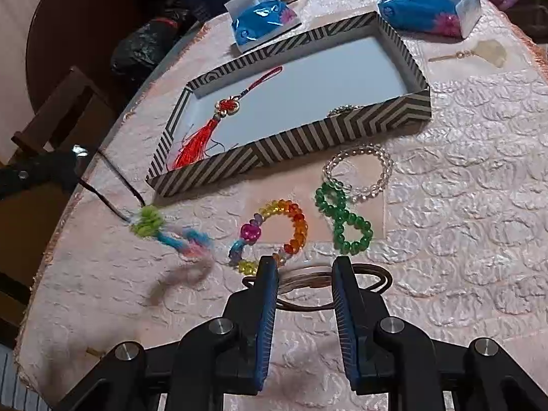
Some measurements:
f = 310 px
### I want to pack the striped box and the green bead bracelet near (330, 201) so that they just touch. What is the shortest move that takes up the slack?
1.7 inches

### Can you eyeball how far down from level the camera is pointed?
46 degrees

